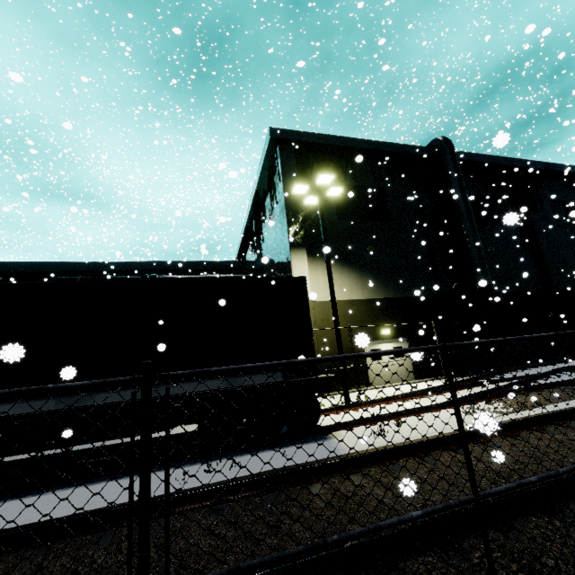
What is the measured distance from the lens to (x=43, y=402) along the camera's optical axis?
566 cm

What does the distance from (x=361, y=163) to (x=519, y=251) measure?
1400 centimetres

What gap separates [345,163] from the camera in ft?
64.4

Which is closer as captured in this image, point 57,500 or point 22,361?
point 57,500

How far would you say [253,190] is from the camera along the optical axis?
76.0 ft

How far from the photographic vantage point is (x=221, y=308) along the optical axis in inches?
281

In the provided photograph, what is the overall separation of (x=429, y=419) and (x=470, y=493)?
4.17 meters

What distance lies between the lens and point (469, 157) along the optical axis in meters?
21.6

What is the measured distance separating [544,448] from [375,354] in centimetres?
549

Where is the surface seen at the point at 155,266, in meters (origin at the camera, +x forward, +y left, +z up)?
(23.34, 10.69, 1.71)

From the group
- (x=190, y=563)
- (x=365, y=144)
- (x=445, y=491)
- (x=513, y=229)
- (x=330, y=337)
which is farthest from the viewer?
(x=513, y=229)

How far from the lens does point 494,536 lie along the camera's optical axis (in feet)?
9.70

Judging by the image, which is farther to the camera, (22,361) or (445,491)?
(22,361)

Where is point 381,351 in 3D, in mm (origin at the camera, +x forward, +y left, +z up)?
(2068, -675, -462)

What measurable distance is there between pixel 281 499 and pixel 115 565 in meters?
2.10

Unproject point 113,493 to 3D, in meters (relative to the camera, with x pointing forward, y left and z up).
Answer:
(5.08, 3.07, -3.64)

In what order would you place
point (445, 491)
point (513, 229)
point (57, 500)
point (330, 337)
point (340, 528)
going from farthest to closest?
point (513, 229)
point (330, 337)
point (57, 500)
point (445, 491)
point (340, 528)

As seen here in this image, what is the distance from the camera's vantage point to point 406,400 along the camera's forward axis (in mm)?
10422

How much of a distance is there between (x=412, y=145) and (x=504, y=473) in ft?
69.7

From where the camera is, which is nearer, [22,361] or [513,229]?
[22,361]

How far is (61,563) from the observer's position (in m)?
3.27

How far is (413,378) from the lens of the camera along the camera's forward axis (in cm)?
1697

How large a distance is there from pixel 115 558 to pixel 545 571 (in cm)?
433
